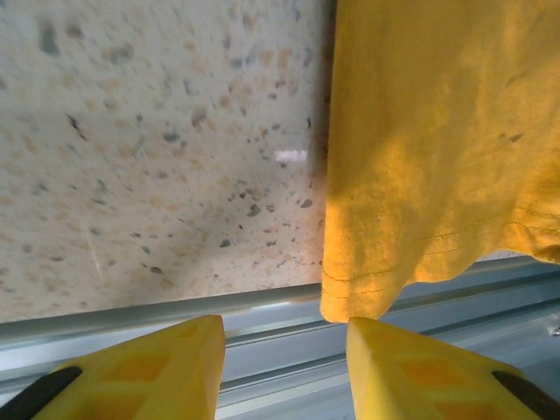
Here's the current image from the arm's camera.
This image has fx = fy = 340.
Operator: Give the sideways, vertical and forward/back distances from the fingertips to the yellow cloth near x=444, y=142. Reply in plain English.
Robot: Move the gripper 49 mm right, 44 mm up and 37 mm forward.
